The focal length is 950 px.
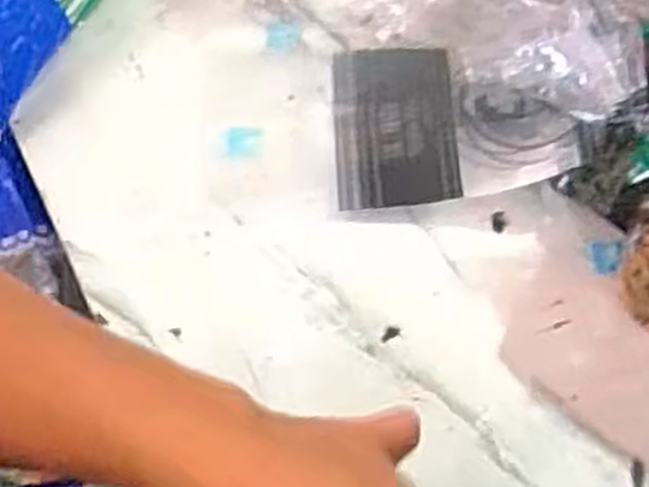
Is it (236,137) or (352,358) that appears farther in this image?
(236,137)

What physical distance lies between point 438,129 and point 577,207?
100 millimetres

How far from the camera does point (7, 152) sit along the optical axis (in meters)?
0.606

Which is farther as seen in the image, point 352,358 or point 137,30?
point 137,30

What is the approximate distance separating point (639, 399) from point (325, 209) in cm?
21.5

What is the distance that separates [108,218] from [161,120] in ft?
0.243

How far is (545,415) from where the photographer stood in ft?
1.780

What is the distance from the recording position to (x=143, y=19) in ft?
2.114

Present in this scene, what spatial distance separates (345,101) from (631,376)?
0.818 ft

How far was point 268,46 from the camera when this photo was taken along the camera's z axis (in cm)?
64.6

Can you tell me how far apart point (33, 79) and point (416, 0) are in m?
0.258

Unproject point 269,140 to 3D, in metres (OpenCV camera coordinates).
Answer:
(-0.035, -0.067, 0.612)

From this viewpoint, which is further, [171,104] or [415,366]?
[171,104]

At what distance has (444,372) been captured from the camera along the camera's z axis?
549 mm

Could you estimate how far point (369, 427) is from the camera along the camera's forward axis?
447 mm

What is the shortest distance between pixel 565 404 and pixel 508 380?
34mm

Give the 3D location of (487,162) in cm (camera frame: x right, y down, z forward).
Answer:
(10.1, -5.0, 58.3)

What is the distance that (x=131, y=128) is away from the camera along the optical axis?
2.002ft

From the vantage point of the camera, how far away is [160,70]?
62.7cm

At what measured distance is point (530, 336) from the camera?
0.563 meters

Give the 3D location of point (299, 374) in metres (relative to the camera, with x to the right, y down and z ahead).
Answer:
(-0.014, 0.075, 0.545)
